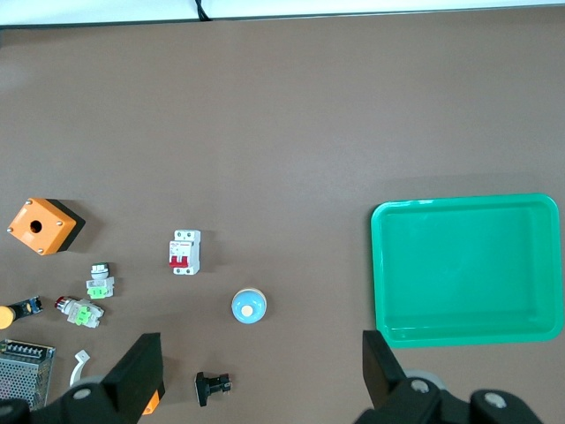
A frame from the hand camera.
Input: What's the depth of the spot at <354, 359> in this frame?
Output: 64.1cm
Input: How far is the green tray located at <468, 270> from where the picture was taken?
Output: 63.1cm
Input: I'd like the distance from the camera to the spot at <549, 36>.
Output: 62.3cm
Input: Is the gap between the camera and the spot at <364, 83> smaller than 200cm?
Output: yes
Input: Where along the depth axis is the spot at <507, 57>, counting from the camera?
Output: 62.6cm
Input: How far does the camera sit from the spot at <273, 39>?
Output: 63.5cm
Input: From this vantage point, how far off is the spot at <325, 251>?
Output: 63.9cm
